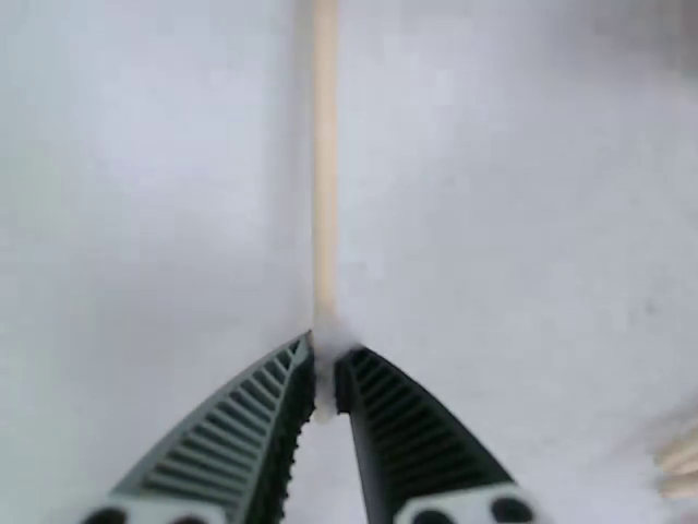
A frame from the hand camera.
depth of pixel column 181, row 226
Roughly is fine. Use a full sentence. In this image, the depth of pixel column 181, row 226 is roughly 5 inches.
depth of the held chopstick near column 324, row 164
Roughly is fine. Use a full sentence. In this image, the depth of the held chopstick near column 324, row 164 is roughly 4 inches.
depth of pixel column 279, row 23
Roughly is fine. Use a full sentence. In this image, the depth of pixel column 279, row 23 is roughly 4 inches.
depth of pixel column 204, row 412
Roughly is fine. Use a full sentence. In this image, the depth of pixel column 204, row 412 is roughly 4 inches.
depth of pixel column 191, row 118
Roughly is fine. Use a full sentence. In this image, the depth of pixel column 191, row 118 is roughly 4 inches.
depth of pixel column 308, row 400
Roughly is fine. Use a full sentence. In this image, the depth of pixel column 308, row 400 is roughly 5 inches.
